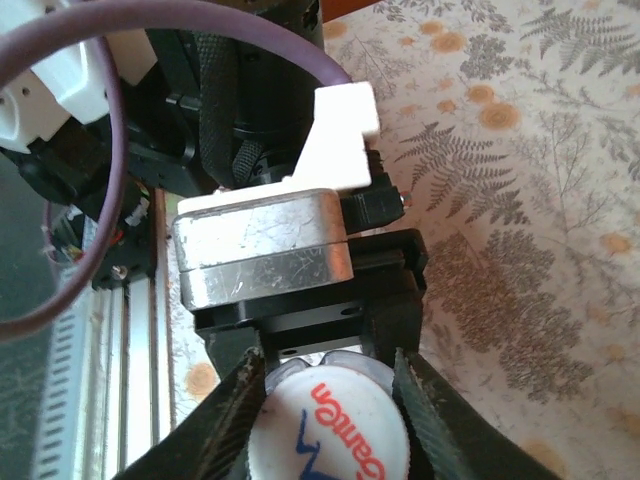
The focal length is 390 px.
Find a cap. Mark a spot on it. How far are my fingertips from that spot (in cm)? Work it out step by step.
Where the fingertips would meet: pixel (329, 374), depth ≈ 9.6 cm
Cap: pixel (327, 425), depth ≈ 7.7 cm
Forward = object depth - fingertip depth = 7.7 - 9.6 = -1.9 cm
Right of the fingertips ≈ -0.1 cm
Down from the fingertips ≈ 0.4 cm
Total distance = √(forward² + right² + down²) = √((-1.9)² + (-0.1)² + 0.4²) = 1.9 cm
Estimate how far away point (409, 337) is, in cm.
14.5
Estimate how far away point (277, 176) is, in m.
0.183
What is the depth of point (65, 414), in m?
0.348
